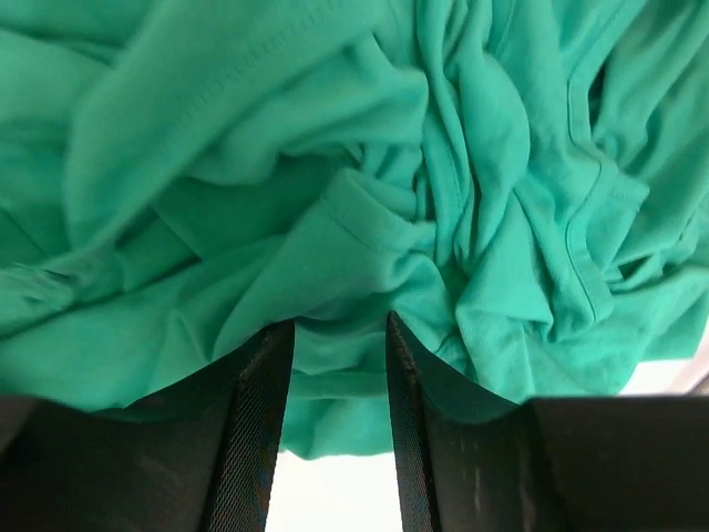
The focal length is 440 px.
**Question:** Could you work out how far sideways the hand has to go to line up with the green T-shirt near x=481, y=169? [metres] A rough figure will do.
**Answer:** Right by 0.05 m.

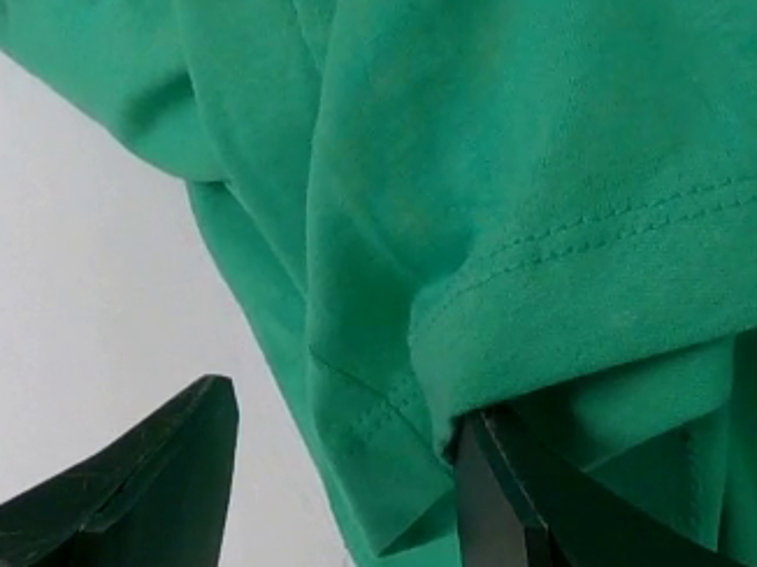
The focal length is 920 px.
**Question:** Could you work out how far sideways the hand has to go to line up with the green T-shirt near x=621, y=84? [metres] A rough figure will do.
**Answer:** Right by 0.04 m.

